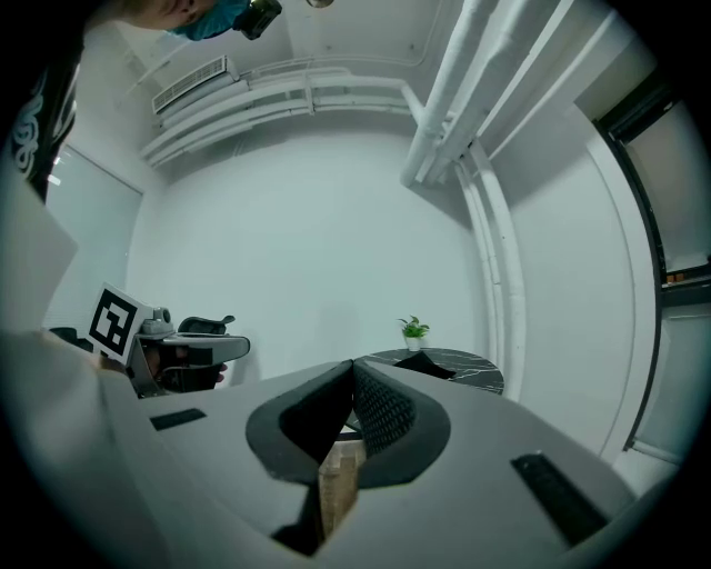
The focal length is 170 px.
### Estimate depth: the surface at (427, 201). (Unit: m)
1.201 m

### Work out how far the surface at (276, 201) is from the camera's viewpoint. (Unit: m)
1.179 m

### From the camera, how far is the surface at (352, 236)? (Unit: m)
1.158 m

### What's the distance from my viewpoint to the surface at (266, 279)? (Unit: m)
1.117 m

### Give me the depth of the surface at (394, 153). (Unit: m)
1.243 m

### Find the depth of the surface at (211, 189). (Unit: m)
1.192 m

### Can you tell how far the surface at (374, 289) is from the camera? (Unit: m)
1.126 m

